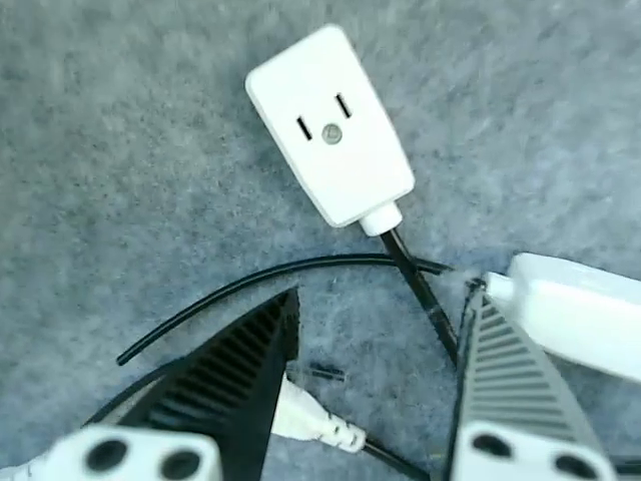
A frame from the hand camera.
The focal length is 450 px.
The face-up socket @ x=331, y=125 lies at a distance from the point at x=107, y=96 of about seven centimetres.
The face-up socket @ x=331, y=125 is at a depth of twelve centimetres.
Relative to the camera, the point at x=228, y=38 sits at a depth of thirteen centimetres.
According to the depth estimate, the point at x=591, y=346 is twelve centimetres from the camera.
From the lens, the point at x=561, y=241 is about fourteen centimetres away.
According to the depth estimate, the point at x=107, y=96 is fourteen centimetres from the camera.
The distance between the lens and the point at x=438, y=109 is thirteen centimetres.
